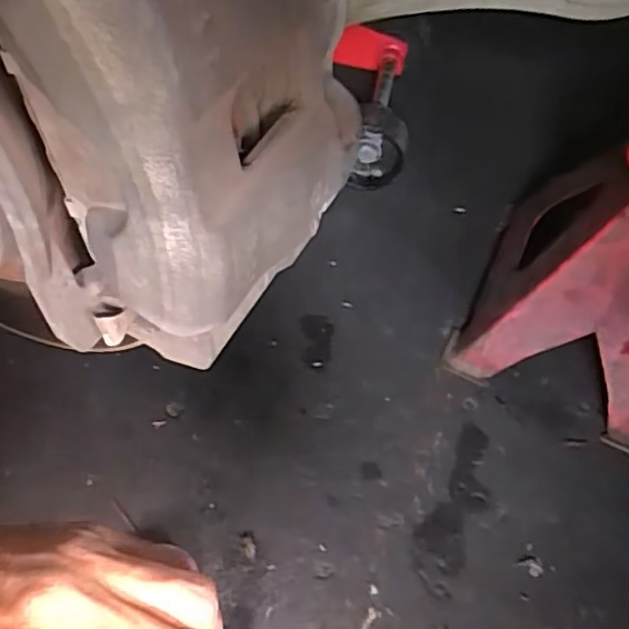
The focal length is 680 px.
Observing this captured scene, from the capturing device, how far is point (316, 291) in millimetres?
708

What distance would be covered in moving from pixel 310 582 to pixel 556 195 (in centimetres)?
47.0

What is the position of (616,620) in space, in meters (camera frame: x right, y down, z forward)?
(0.238, 0.245, 0.561)

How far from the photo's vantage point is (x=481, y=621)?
21.46 inches

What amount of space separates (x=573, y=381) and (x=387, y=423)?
20.2 cm

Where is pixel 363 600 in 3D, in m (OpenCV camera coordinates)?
(0.037, 0.227, 0.540)

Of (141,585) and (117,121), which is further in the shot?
(141,585)

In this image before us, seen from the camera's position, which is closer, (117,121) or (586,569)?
(117,121)

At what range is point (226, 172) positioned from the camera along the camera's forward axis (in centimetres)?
20.5

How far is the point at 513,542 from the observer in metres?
0.587

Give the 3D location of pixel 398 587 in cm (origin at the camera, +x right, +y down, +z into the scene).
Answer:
(6.6, 22.0, 55.1)

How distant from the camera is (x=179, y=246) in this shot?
0.674 feet

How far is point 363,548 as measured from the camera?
0.564 metres

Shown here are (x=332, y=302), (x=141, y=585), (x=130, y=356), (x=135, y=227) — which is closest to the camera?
(x=135, y=227)

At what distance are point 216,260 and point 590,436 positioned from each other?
1.804 ft

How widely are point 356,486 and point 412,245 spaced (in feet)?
1.010

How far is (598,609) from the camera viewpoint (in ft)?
1.851

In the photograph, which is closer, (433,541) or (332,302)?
(433,541)

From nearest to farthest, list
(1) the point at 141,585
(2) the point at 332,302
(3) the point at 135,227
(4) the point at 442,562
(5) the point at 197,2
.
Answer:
(5) the point at 197,2 < (3) the point at 135,227 < (1) the point at 141,585 < (4) the point at 442,562 < (2) the point at 332,302

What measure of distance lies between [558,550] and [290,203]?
47.0 centimetres

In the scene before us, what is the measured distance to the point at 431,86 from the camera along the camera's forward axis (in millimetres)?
951

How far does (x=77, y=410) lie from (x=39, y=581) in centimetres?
40.5

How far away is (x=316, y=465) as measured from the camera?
0.602 m
